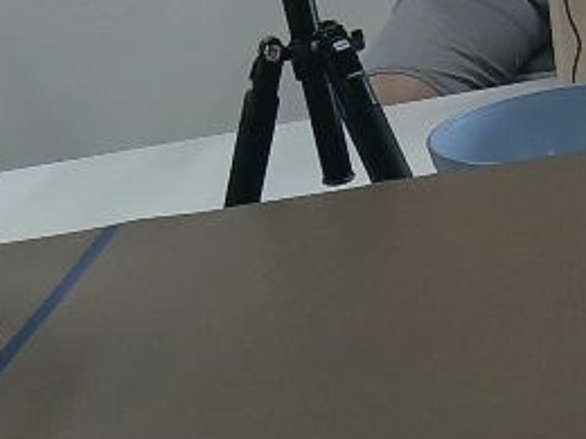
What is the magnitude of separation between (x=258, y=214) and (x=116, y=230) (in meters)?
0.091

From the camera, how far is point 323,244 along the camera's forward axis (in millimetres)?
552

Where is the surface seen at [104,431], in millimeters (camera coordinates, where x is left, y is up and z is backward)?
(72, -81, -403)

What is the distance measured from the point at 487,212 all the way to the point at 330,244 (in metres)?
0.084

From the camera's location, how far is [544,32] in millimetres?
1511

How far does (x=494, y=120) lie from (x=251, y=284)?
327 millimetres

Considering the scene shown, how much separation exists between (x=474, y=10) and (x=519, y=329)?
110.8 centimetres

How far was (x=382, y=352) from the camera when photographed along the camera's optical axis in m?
0.415

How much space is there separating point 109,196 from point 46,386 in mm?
709

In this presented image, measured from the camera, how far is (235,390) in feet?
1.348

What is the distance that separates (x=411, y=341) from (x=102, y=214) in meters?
0.709

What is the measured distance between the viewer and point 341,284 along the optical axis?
0.492 metres

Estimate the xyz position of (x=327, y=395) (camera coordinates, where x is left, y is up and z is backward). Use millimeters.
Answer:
(-13, -66, -392)

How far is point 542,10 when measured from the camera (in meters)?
1.502

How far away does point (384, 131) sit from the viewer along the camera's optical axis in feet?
2.195

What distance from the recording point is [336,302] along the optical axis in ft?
1.551

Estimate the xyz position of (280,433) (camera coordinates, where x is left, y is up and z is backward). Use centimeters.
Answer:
(0.5, -7.7, -37.1)

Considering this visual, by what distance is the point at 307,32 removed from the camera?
678 millimetres
